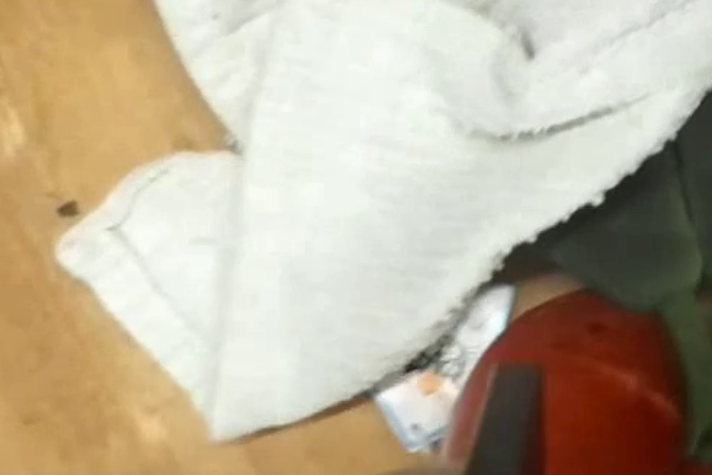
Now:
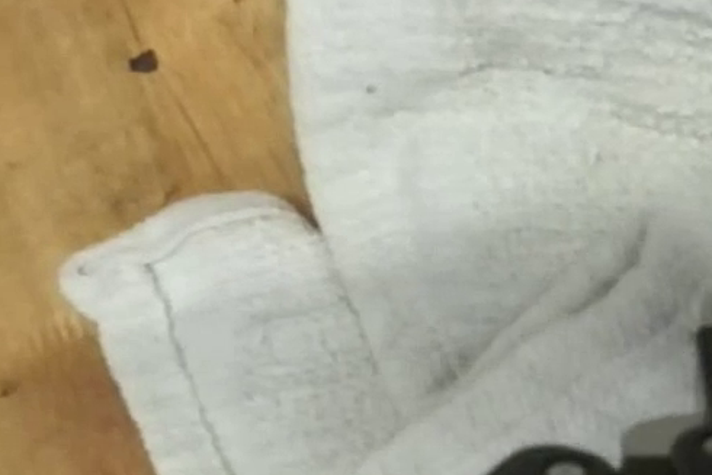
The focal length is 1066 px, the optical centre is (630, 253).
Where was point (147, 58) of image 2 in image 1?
out of view
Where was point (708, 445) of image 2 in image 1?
on the gripper
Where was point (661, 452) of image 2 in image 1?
on the gripper
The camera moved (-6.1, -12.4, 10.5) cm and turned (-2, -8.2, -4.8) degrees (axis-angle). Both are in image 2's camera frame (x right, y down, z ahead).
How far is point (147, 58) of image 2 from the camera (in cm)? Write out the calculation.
Match in image 1: out of view, so can't triangulate
Depth ≈ 22.7 cm
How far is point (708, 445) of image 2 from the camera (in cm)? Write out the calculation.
Match in image 1: it moves with the camera, so can't triangulate
Depth ≈ 12.6 cm
